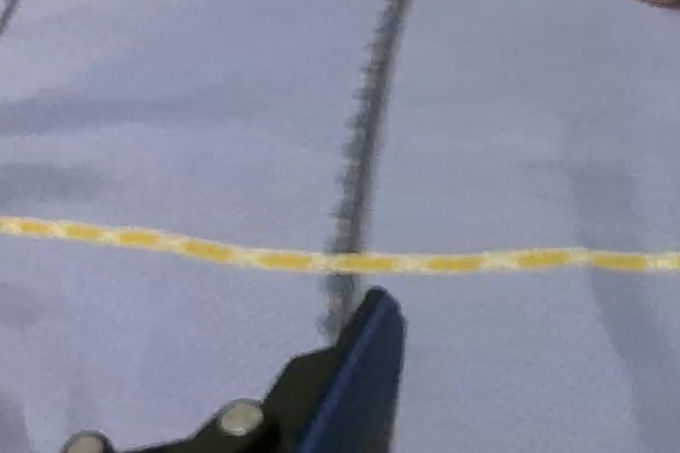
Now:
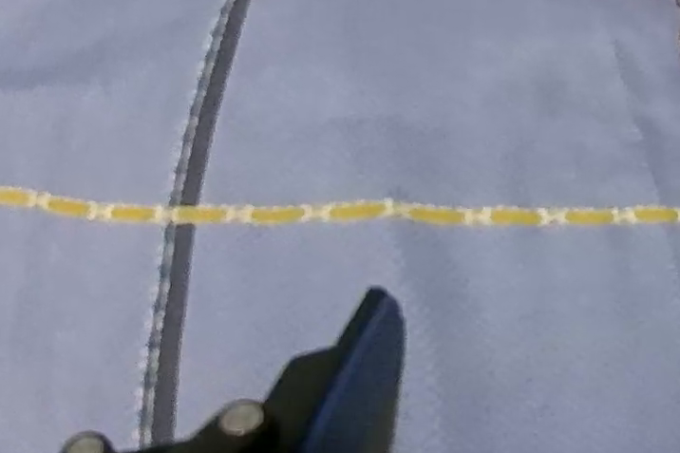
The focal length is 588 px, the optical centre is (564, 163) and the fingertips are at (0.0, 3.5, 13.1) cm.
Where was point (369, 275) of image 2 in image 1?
[556, 326]
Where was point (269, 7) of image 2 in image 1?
[420, 45]
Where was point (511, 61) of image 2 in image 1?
[670, 104]
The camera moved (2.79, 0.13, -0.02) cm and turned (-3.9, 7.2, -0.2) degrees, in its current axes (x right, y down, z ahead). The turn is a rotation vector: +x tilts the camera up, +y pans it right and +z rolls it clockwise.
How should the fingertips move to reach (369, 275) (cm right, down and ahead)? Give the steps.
Match in image 1: (556, 326)
Lens distortion: too large to triangulate
Depth by eye: about 13.1 cm
Right of the camera: about -4.6 cm
Down from the camera: about 2.6 cm
From the fingertips = (right, down, depth) - fingertips = (-4.6, 2.6, 13.1) - (0.0, 3.5, 13.1) = (-4.6, -0.9, 0.0) cm
If I closed now, would that point be between the fingertips? maybe
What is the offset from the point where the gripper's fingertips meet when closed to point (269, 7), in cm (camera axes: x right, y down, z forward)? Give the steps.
Match in image 1: (420, 45)
Lens distortion: too large to triangulate
Depth by eye: about 16.5 cm
Right of the camera: about -9.4 cm
Down from the camera: about -5.0 cm
From the fingertips = (right, down, depth) - fingertips = (-9.4, -5.0, 16.5) - (0.0, 3.5, 13.1) = (-9.4, -8.5, 3.4) cm
If I closed now, would that point be between the fingertips? no
